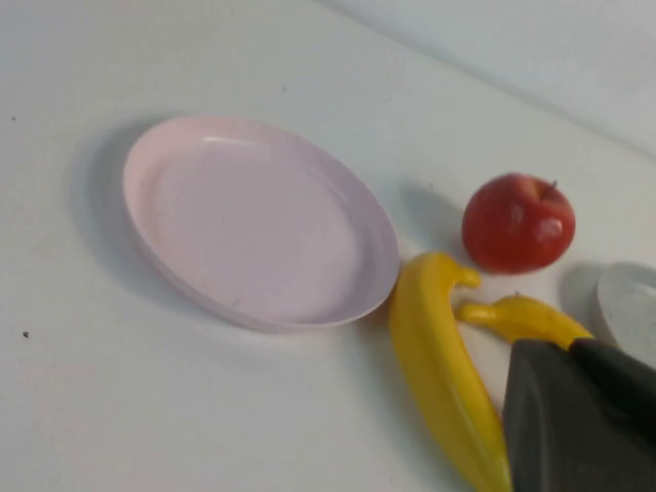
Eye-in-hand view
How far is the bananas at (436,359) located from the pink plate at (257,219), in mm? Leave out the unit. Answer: 149
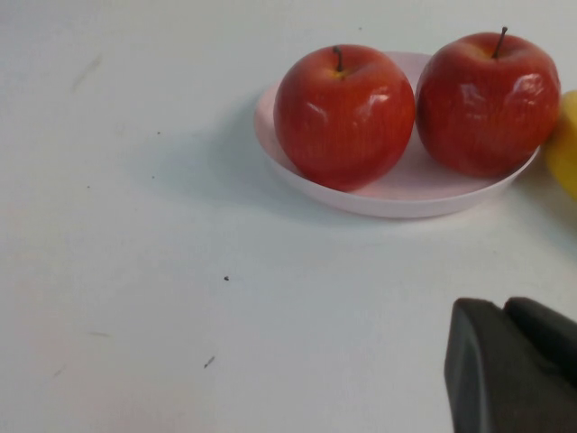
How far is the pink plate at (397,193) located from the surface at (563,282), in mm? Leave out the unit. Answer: 102
